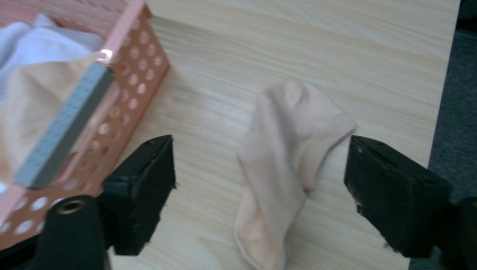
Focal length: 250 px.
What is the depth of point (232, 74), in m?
0.232
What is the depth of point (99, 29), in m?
0.241
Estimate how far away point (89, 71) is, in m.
0.146
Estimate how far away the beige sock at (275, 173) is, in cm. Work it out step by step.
Actual size ≈ 14.4 cm
Edges: (239, 246), (318, 90)
Size in pixels = √((318 - 239)² + (246 - 90)²) = 175 px
Distance = focal length × actual size / size in pixels = 250 × 14.4 / 175 = 20.6 cm
